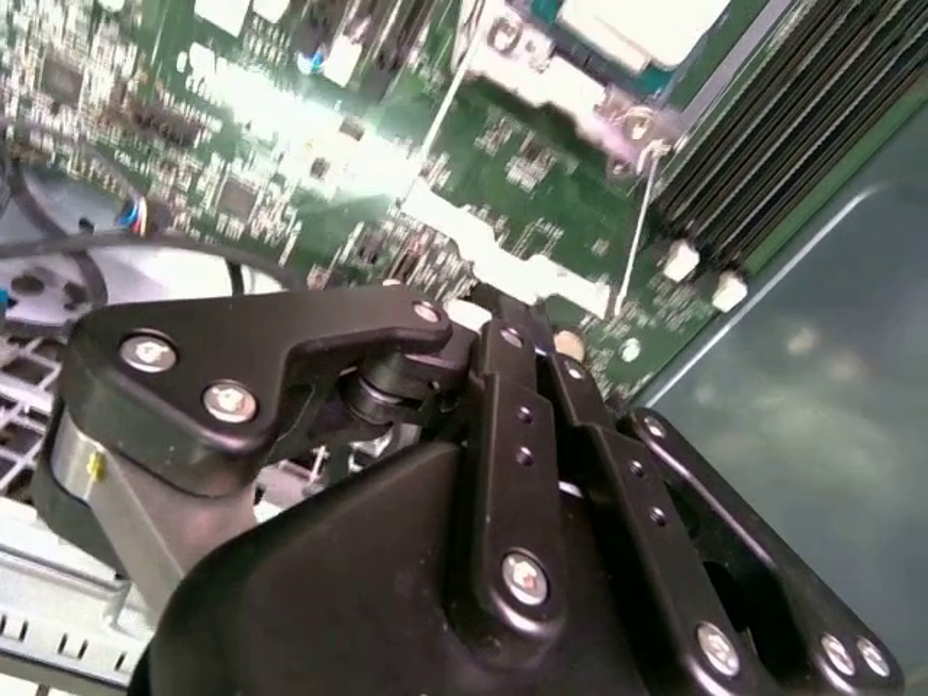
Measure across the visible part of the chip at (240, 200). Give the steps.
Physical size ~ 1.2 cm
Endpoints: (221, 192), (254, 206)
Apparent size = sqrt((254 - 221)**2 + (206 - 192)**2) = 36 px
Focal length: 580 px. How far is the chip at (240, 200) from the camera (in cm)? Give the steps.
Depth = focal length * physical size / apparent size = 580 * 1.2 / 36 = 19.3 cm
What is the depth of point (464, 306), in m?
0.140
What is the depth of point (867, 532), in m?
0.250
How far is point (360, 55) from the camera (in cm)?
15.1
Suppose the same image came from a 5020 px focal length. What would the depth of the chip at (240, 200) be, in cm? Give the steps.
Depth = focal length * physical size / apparent size = 5020 * 1.2 / 36 = 167.3 cm
